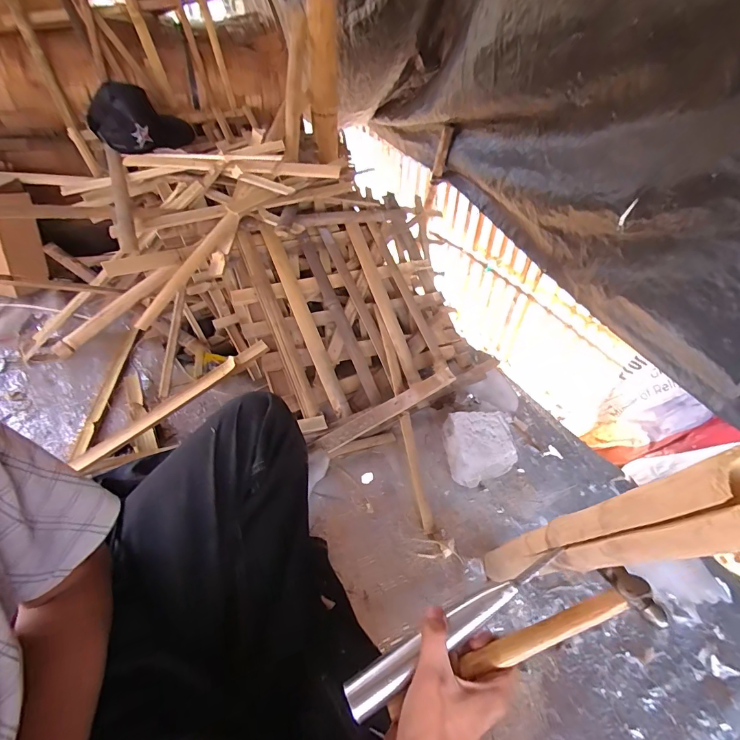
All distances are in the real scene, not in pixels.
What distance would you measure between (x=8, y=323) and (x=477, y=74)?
1.59m

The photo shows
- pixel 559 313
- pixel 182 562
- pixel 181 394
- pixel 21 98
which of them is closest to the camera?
pixel 182 562

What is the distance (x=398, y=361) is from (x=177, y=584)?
0.59 m

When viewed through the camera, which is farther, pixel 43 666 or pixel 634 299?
pixel 634 299

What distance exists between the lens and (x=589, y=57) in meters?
1.09

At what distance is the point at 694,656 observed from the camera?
585 millimetres

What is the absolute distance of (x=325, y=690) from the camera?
437 mm

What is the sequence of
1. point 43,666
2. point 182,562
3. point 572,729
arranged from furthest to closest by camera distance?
point 572,729, point 182,562, point 43,666

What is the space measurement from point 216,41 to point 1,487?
132.2 cm

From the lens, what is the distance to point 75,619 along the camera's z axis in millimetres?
357

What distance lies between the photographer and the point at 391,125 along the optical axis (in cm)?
216.2

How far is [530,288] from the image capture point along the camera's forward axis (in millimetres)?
1681

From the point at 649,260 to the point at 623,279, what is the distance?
8.7 cm

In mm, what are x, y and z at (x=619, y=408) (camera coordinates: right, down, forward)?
(838, 129, 1328)

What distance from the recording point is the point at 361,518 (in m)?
0.69

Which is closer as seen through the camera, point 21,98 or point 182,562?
point 182,562

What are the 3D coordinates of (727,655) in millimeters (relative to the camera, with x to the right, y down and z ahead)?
(526, 420, 583)

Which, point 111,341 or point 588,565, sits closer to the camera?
point 588,565

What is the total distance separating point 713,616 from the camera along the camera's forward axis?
622 millimetres

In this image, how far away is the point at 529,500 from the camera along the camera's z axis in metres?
0.76

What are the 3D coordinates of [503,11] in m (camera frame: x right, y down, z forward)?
(0.400, -1.076, 1.190)

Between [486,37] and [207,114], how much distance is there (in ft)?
3.08

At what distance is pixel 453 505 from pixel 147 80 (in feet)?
4.20
